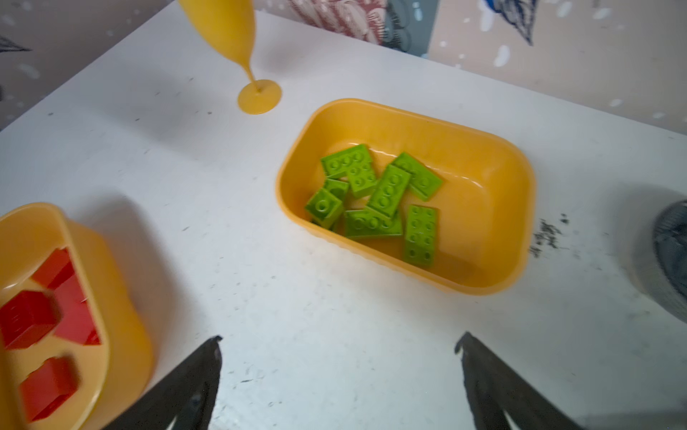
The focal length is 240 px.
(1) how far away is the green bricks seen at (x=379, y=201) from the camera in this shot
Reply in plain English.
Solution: Judging by eye, the green bricks seen at (x=379, y=201) are 27.6 cm from the camera.
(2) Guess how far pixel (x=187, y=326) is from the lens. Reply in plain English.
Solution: Seen from the camera, pixel (x=187, y=326) lies at a depth of 26.3 cm.
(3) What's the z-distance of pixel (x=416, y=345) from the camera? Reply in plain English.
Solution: The estimated depth of pixel (x=416, y=345) from the camera is 24.0 cm.
